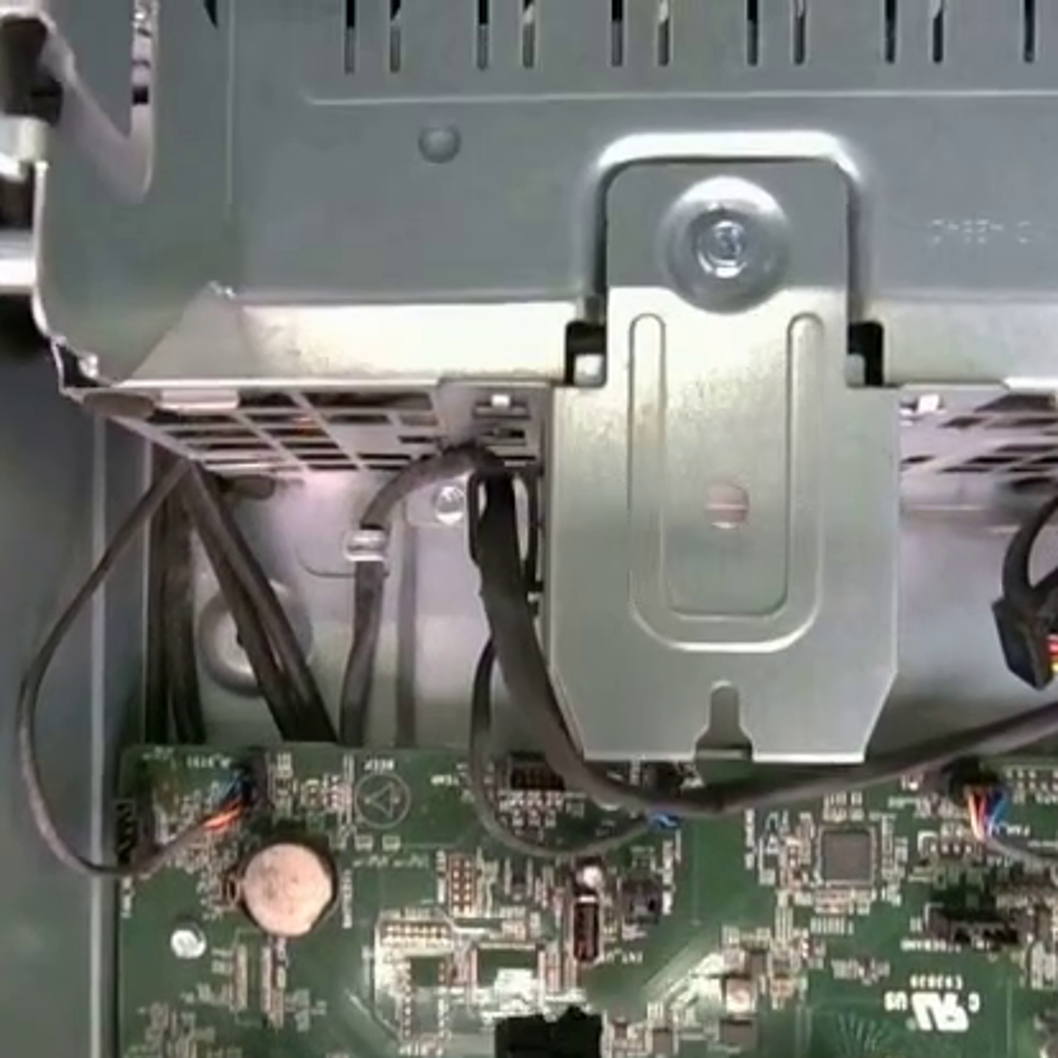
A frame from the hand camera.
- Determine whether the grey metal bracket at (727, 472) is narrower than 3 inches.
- Yes.
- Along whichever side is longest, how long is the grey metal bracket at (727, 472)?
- 2.9 inches.
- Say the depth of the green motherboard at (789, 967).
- 8.7 inches.
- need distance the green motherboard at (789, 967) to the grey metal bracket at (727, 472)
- 5.1 inches.
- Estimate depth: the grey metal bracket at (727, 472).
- 5.5 inches.
